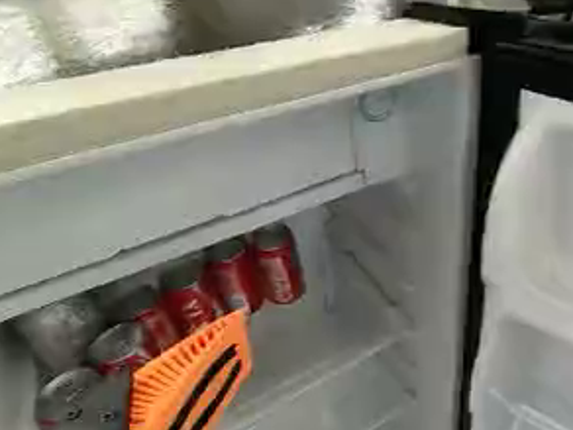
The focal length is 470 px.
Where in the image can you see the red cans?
(193, 303)

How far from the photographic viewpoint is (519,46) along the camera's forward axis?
0.293 metres

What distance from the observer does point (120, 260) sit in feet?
1.378

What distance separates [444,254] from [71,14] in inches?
14.51

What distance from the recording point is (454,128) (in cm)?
35.4

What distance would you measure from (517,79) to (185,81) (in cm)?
21.2

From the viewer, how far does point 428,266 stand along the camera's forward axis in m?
0.490

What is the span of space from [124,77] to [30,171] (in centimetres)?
6.6

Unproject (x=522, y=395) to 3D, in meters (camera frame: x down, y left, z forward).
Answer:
(0.166, -0.209, 0.381)

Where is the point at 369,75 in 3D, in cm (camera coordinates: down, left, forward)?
(-8.9, -5.3, 29.8)

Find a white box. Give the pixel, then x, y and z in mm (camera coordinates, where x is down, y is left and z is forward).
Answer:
(140,205), at (-6, 100, 388)

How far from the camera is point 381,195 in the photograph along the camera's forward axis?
546 mm

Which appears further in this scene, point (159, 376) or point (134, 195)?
point (134, 195)

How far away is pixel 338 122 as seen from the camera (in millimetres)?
413

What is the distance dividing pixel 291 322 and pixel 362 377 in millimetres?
154

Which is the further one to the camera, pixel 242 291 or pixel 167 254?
pixel 242 291

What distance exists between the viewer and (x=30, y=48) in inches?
13.99

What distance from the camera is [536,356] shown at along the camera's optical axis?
357 millimetres
